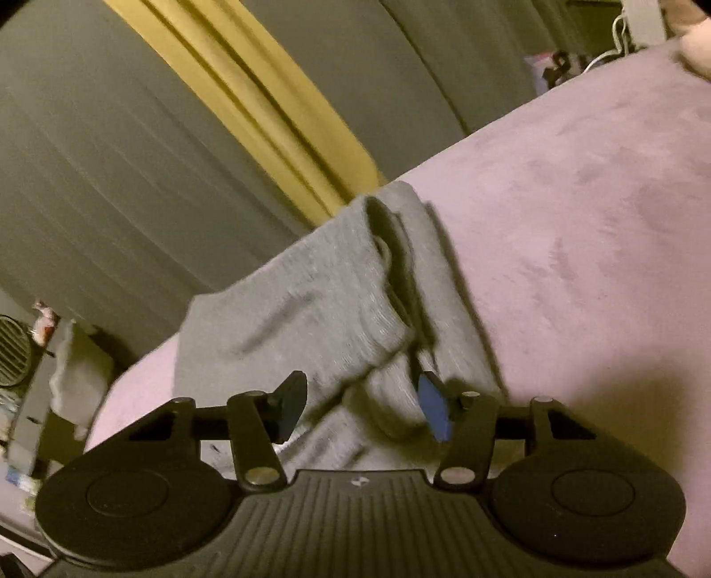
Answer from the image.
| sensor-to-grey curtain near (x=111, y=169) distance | 90.4 cm |
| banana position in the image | not in the image |
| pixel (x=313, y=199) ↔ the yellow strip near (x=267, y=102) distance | 40.2 cm |
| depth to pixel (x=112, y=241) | 110.7 cm |
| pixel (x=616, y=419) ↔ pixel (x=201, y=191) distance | 127.9 cm |
